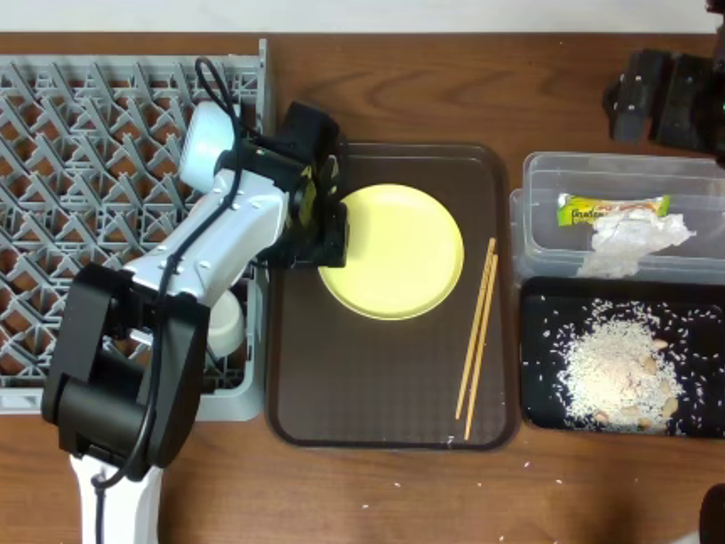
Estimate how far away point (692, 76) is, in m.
0.555
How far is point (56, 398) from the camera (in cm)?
52.4
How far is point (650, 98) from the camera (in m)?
0.577
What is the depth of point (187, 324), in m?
0.497
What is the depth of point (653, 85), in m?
0.574
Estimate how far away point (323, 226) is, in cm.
82.3
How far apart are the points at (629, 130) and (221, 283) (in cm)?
33.4
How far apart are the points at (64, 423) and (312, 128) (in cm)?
36.3
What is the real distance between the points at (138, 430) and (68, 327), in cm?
8.3
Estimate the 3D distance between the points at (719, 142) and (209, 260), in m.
0.374
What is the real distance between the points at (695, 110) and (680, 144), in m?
0.025
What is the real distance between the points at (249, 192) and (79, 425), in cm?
23.0
